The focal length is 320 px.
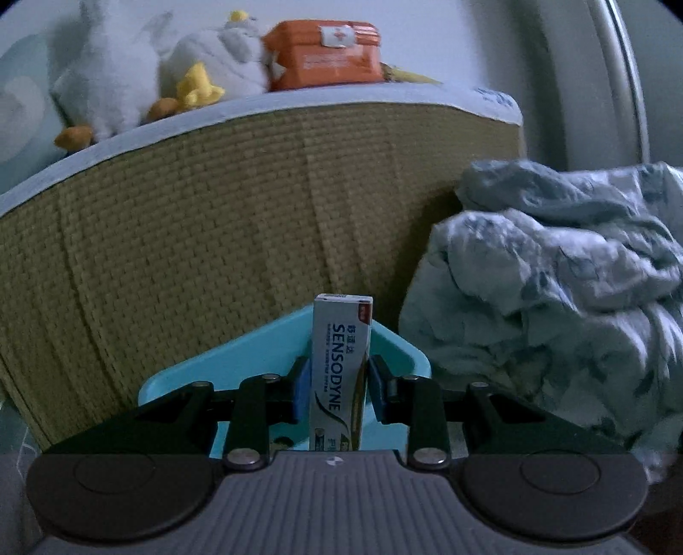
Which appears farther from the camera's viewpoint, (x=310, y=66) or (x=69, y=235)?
(x=310, y=66)

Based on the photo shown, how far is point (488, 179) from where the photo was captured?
0.420 metres

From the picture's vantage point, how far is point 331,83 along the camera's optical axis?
0.433 m

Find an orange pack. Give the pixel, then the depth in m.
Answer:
(328, 55), 0.412 m

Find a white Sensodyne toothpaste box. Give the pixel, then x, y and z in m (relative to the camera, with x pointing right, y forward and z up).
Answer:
(341,367), at (0.002, 0.135, -0.035)

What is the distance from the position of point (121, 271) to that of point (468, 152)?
0.618 meters

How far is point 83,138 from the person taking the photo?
27.4cm

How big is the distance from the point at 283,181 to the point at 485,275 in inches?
10.83

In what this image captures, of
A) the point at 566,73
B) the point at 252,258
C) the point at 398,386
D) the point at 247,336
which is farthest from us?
the point at 566,73

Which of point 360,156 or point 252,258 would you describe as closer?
point 252,258

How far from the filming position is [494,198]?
404 millimetres

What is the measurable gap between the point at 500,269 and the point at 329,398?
0.261 meters

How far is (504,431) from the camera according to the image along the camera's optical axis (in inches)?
2.44

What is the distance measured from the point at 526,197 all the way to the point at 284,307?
36.4 centimetres

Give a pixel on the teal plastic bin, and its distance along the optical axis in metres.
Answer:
(213, 371), 0.328 metres

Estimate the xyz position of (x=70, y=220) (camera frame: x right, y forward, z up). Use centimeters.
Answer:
(-31.4, 27.5, 7.7)

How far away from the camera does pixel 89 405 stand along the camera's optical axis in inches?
12.44

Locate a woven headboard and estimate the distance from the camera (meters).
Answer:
[213, 235], 0.372 meters

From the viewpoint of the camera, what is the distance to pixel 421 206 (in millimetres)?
516

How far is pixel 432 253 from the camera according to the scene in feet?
1.308

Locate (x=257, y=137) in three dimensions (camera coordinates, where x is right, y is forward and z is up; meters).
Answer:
(-0.101, 0.368, 0.188)
